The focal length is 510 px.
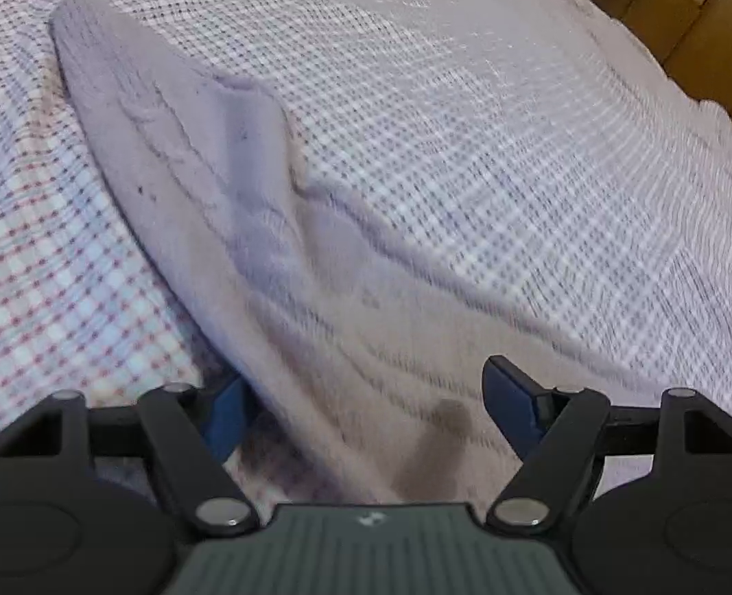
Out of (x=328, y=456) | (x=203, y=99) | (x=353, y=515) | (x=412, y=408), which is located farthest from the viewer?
(x=203, y=99)

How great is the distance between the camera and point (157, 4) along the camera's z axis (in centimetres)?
23.8

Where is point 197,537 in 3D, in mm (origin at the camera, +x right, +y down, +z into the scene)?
(-23, 33, 62)

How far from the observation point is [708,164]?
25.60 inches

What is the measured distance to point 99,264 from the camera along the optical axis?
147mm

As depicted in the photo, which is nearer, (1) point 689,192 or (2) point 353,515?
(2) point 353,515

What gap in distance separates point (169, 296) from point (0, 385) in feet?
0.20

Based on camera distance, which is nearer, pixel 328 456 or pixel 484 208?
pixel 328 456

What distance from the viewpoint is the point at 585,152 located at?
1.220 feet

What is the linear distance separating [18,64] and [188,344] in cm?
15.3

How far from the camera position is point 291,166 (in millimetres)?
201

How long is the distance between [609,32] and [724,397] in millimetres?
987

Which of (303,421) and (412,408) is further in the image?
(412,408)

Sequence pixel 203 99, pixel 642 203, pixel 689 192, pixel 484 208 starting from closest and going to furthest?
pixel 203 99, pixel 484 208, pixel 642 203, pixel 689 192

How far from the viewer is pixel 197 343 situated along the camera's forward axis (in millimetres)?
149

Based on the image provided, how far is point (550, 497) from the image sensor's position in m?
0.07

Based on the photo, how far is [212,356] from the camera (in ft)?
0.49

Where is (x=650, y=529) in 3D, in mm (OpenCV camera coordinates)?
(37, 32, 56)

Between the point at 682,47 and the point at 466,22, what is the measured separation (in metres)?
2.42

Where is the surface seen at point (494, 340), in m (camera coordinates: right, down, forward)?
(0.053, 0.018, 0.207)

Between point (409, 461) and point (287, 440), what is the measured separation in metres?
0.04

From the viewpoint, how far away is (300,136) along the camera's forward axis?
0.738ft

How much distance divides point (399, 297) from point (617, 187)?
258mm
